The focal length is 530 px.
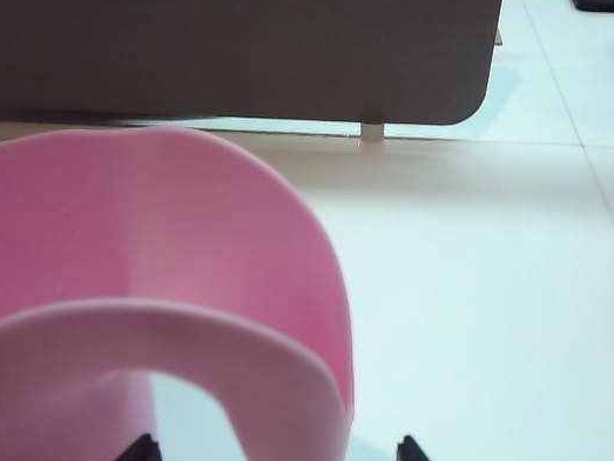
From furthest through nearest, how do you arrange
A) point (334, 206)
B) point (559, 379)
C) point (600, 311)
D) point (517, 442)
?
1. point (334, 206)
2. point (600, 311)
3. point (559, 379)
4. point (517, 442)

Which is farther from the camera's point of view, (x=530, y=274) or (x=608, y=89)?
(x=608, y=89)

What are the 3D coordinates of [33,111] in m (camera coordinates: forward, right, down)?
(0.582, -0.287, -0.125)

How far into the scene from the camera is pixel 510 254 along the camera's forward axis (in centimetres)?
39.3

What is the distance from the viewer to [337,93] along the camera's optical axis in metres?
0.501

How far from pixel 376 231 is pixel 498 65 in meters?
0.364

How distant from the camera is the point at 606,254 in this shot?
0.387 m

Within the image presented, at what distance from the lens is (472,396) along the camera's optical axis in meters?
0.302

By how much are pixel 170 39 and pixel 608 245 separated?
0.406 meters

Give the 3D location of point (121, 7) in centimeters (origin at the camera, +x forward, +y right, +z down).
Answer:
(48.2, -16.1, -19.3)

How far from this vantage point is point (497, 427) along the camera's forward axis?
0.286 meters

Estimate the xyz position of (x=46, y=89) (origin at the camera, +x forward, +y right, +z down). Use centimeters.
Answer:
(55.3, -25.9, -14.0)

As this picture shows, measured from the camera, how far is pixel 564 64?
2.144 feet

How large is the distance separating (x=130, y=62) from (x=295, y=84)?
6.15 inches

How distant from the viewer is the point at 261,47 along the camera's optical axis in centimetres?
48.4

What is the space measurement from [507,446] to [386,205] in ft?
0.732

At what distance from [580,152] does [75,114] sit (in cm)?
50.9

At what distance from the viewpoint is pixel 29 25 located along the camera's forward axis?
0.509 metres

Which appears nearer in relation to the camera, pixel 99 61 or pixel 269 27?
pixel 269 27

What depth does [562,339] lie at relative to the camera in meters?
0.329

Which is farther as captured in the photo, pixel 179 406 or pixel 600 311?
pixel 600 311

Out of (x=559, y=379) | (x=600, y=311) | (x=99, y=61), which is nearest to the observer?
(x=559, y=379)
